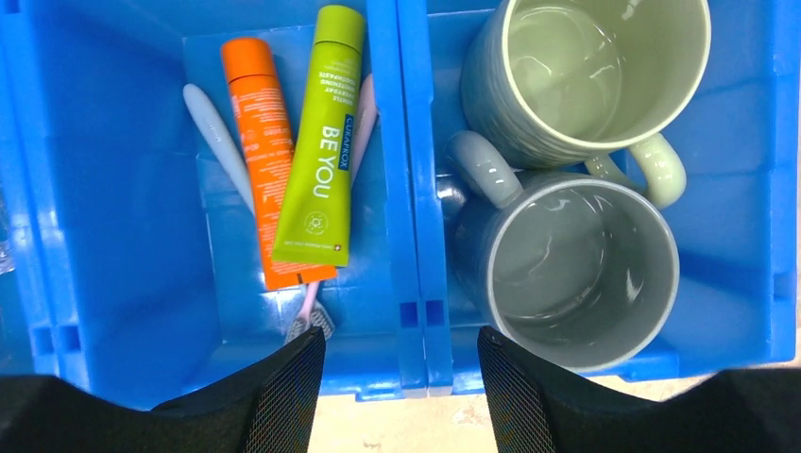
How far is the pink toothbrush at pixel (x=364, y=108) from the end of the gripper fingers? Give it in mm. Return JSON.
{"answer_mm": 150}
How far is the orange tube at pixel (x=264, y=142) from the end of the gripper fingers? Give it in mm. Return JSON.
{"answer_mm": 150}
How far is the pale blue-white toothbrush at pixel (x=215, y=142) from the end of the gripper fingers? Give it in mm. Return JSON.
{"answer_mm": 186}
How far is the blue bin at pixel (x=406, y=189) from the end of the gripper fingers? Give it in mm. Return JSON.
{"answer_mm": 54}
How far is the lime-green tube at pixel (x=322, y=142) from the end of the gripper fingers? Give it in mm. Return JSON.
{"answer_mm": 130}
